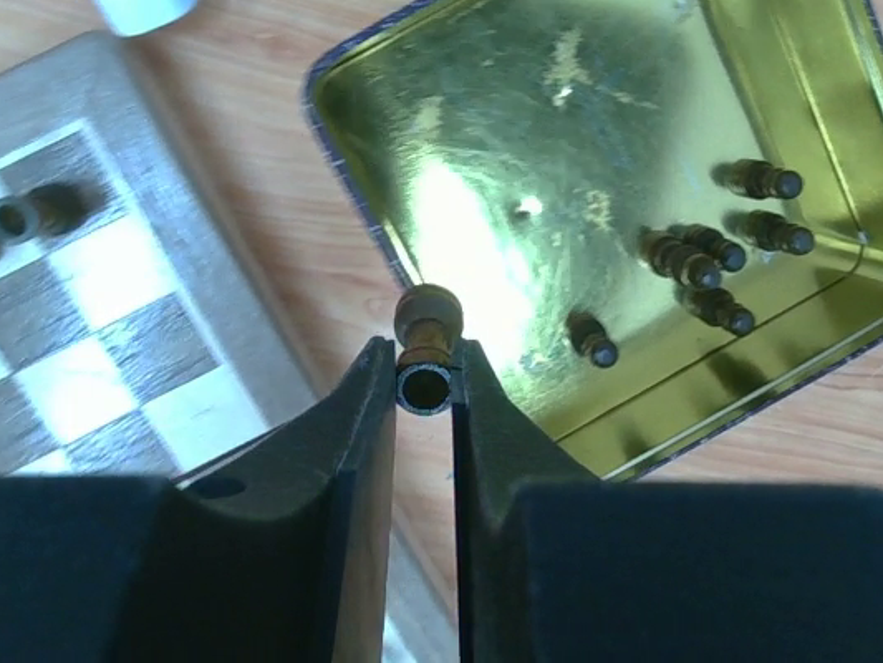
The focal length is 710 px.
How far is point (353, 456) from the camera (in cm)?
8.5
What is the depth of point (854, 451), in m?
0.315
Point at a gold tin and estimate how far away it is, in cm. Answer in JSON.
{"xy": [650, 50], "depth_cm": 26.5}
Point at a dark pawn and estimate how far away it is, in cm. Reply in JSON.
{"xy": [771, 231], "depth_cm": 27.2}
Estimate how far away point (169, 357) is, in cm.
24.2
